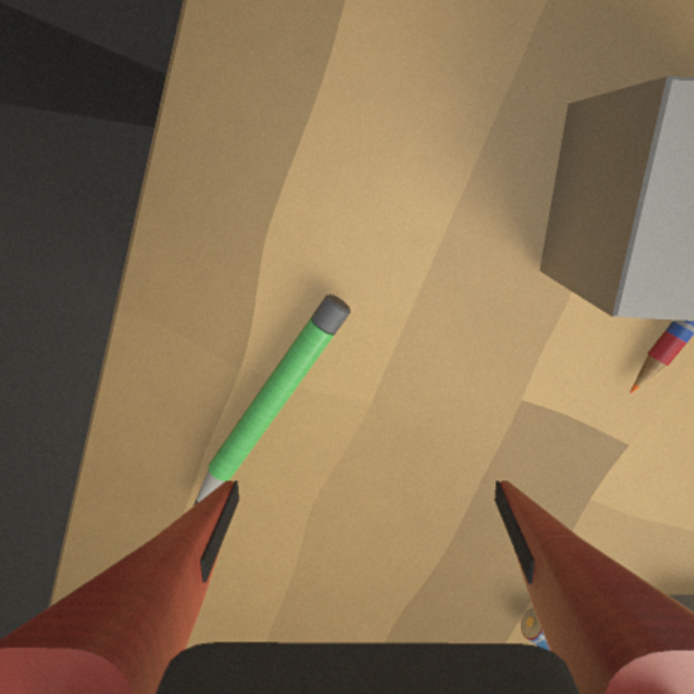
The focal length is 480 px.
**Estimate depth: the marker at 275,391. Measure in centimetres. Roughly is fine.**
Roughly 19 centimetres

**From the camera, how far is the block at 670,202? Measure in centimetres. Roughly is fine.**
Roughly 11 centimetres

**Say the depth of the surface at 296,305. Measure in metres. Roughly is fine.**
Roughly 0.19 metres

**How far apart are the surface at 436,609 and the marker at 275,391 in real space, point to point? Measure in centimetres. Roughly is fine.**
Roughly 14 centimetres

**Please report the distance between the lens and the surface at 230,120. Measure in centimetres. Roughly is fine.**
Roughly 16 centimetres

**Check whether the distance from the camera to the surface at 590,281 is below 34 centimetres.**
Yes

